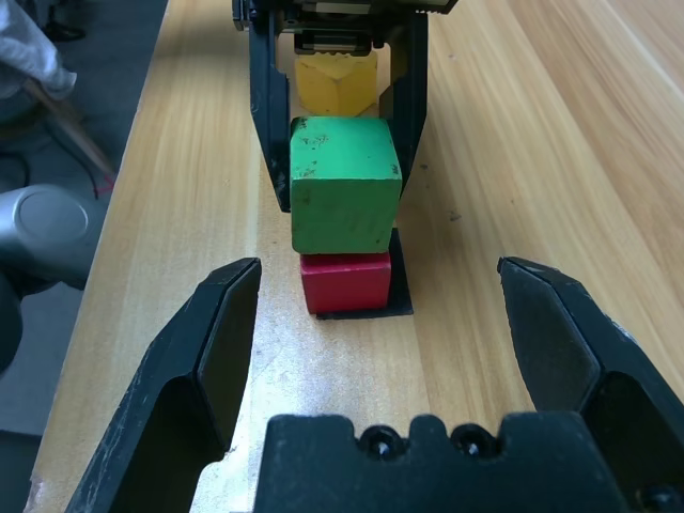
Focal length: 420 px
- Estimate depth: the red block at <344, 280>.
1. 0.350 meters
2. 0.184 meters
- 2. 0.184 meters
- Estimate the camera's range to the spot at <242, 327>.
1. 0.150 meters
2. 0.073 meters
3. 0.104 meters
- 3. 0.104 meters
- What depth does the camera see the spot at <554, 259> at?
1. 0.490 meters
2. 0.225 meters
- 2. 0.225 meters
